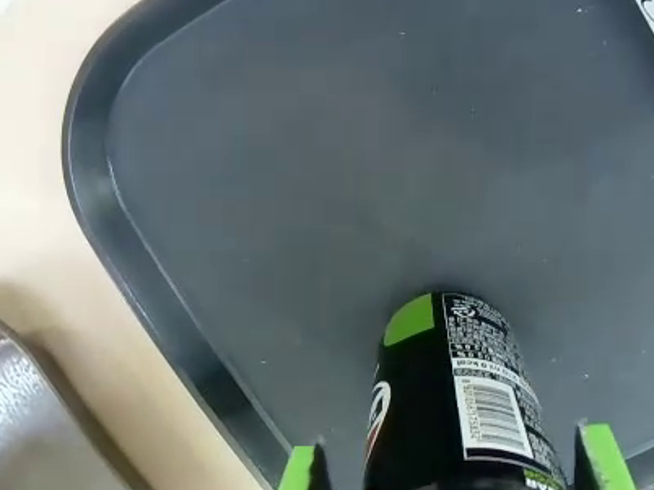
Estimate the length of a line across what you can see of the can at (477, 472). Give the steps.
Actual size ~ 4.4 cm
Edge pixels: (365, 472), (562, 472)
Size in pixels = 562 - 365 = 197 px
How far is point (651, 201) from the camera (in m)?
0.200
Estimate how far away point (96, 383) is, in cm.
23.3
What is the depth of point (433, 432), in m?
0.130
